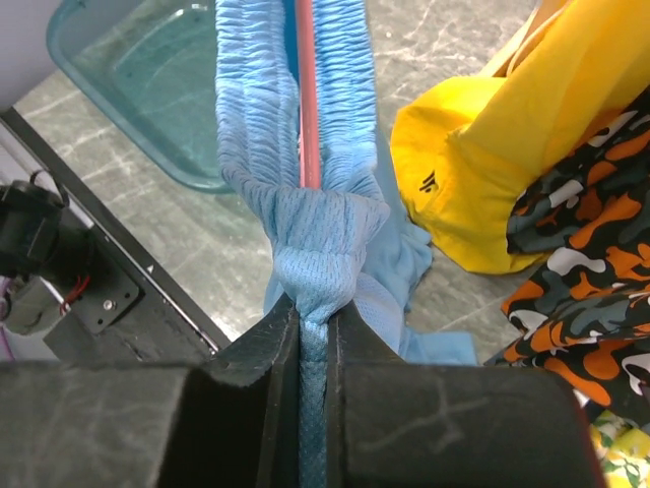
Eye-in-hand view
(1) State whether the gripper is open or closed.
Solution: The gripper is closed, with its jaws pinching fabric between them.
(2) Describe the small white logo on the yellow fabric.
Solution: The small logo on the yellow fabric is black, not white.
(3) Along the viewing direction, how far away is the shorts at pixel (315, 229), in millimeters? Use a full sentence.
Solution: Looking through the camera, the shorts at pixel (315, 229) is about 106 millimeters away.
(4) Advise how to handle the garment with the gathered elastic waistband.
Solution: Keep a firm grip on the waistband and move slowly so the stretchy fabric doesn't slip or snag.
